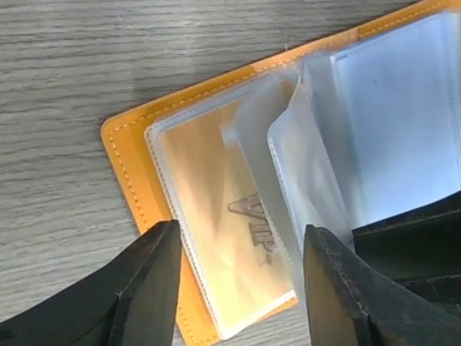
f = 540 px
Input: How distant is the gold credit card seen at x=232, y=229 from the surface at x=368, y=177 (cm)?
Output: approx 6.0 cm
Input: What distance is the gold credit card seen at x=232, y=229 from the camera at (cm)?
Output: The gold credit card seen at x=232, y=229 sits about 20.6 cm away.
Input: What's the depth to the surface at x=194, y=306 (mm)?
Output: I'd estimate 216 mm.
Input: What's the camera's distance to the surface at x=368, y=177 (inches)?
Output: 8.6 in.
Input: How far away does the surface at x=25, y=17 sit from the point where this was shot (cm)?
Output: Roughly 16.1 cm from the viewpoint.
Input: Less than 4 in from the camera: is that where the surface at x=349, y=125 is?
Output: no
